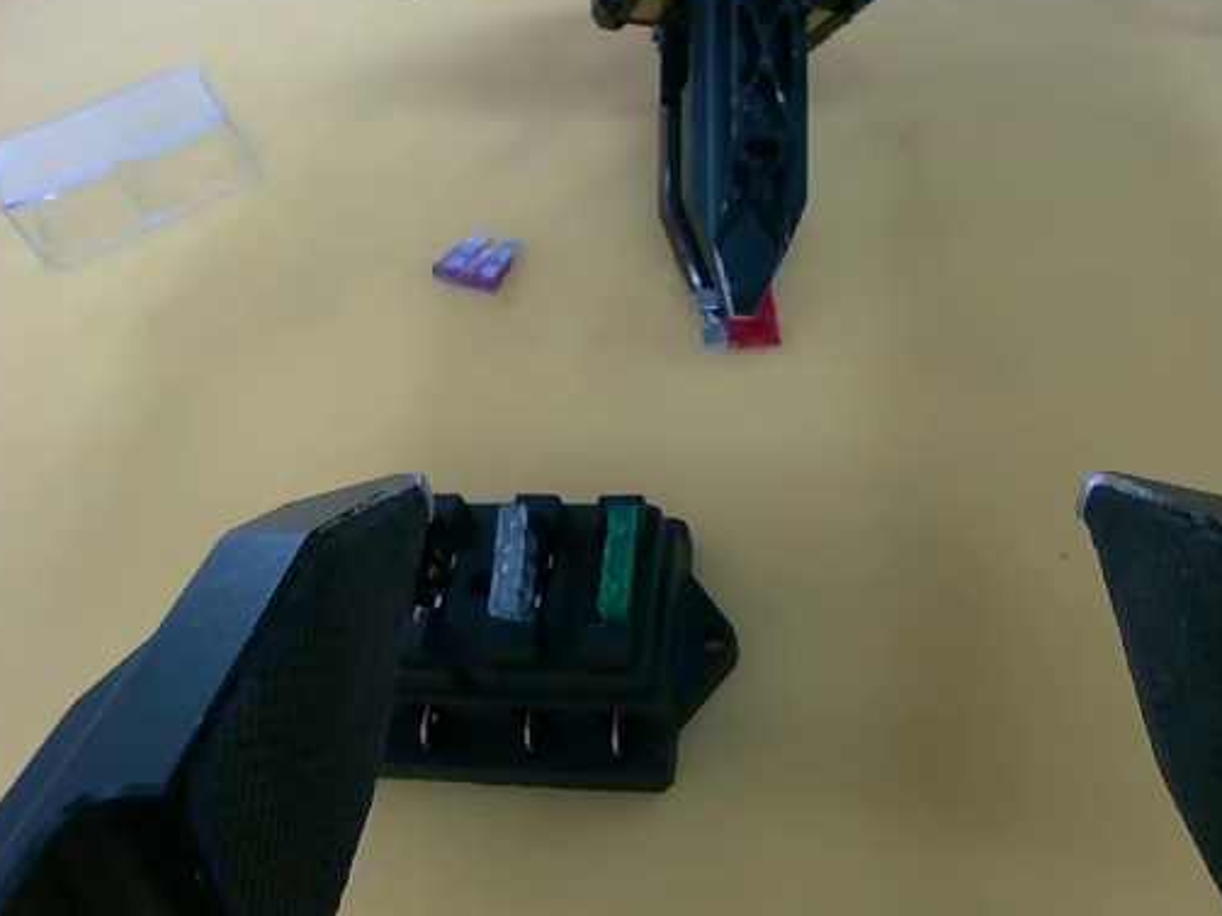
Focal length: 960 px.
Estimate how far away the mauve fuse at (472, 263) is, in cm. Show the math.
True span: about 2.0 cm
Opposite edges: (439, 260), (511, 267)
Apparent span = sqrt((511 - 439)^2 + (267 - 260)^2) = 72 px
Depth = focal length * true span / apparent span = 960 * 2.0 / 72 = 26.7 cm
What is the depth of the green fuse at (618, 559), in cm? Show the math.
True span: about 2.1 cm
Opposite edges: (612, 624), (624, 503)
Apparent span = sqrt((624 - 612)^2 + (624 - 503)^2) = 122 px
Depth = focal length * true span / apparent span = 960 * 2.1 / 122 = 16.5 cm
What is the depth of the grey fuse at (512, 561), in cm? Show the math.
True span: about 2.1 cm
Opposite edges: (510, 623), (514, 504)
Apparent span = sqrt((514 - 510)^2 + (623 - 504)^2) = 119 px
Depth = focal length * true span / apparent span = 960 * 2.1 / 119 = 16.9 cm
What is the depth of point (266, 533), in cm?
7.5
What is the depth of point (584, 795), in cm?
16.8
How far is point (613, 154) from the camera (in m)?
0.272
